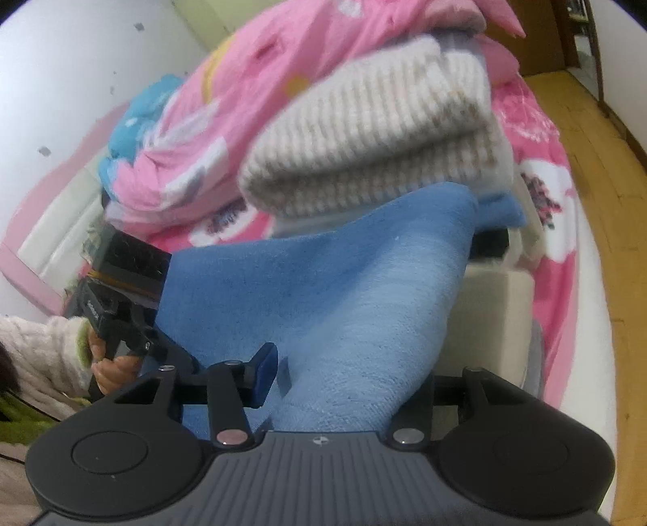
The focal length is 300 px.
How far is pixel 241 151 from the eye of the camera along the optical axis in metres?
0.58

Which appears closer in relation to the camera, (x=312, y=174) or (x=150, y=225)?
(x=312, y=174)

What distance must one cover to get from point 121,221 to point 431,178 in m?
1.02

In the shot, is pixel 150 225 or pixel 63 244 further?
pixel 63 244

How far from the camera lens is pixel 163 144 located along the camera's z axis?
67.9 cm

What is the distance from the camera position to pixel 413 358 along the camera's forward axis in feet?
0.25

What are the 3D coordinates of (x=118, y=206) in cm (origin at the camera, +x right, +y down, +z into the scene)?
(-70.8, -24.7, 85.6)

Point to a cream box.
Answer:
[493, 316]

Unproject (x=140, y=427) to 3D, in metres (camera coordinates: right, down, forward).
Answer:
(-0.041, 0.033, 0.053)

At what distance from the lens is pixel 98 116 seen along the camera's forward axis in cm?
132.5

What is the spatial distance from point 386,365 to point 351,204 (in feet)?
0.60

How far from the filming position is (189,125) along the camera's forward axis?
63.2 centimetres

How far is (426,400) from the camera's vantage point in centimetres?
7.1

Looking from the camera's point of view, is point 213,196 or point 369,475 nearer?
point 369,475

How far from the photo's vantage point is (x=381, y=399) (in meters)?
0.07

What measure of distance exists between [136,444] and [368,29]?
652mm

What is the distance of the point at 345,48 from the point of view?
1.514 ft

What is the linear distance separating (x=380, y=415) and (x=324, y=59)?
0.61 meters

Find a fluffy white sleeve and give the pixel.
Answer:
(41, 348)
